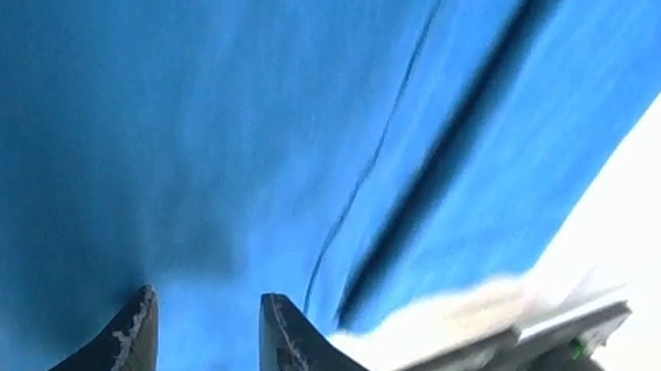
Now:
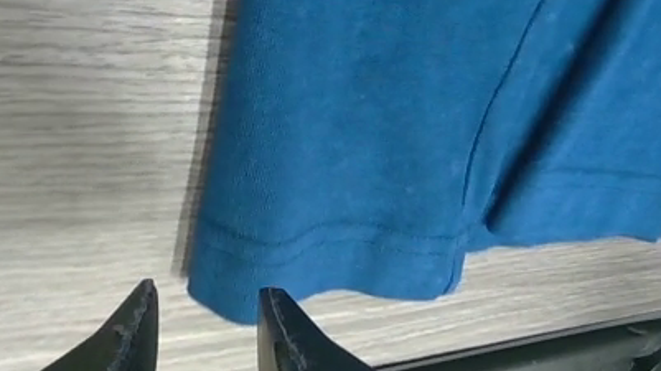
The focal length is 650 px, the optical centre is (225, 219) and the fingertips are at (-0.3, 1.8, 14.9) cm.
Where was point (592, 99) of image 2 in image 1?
[449, 196]
